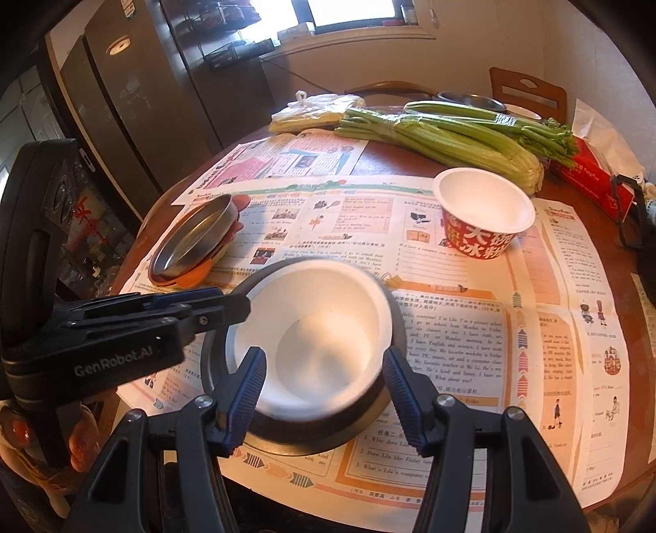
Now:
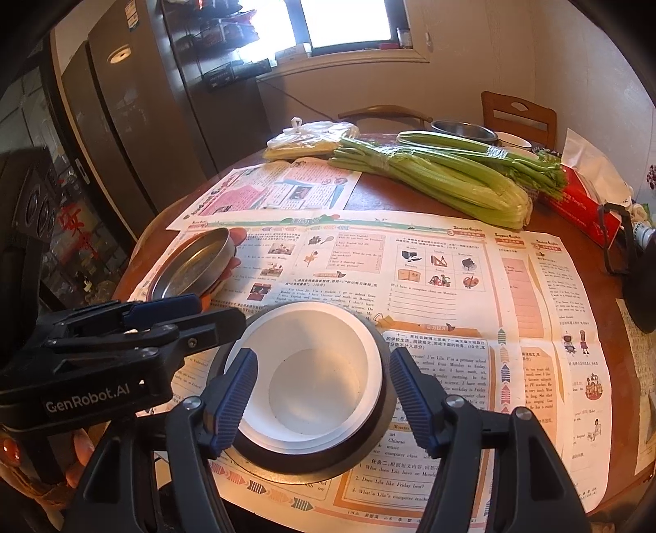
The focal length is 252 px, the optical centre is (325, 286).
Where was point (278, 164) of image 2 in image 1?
[283, 136]
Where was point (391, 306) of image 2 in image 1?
[399, 266]
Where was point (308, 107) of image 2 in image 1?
[313, 84]
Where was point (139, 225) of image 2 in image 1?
[146, 209]
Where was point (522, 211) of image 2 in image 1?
[533, 176]
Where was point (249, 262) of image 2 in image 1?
[253, 228]
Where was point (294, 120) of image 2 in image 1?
[298, 93]
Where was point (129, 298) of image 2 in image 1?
[134, 274]
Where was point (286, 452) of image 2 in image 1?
[281, 416]
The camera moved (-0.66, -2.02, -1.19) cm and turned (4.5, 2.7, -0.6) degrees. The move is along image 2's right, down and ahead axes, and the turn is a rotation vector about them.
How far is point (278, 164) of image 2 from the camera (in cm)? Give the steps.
In image 1: (283, 136)
Lens distortion: too large to triangulate
Depth ≈ 54.7 cm
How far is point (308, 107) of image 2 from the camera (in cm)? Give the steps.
In image 1: (313, 84)
Lens distortion: too large to triangulate
Depth ≈ 114.4 cm
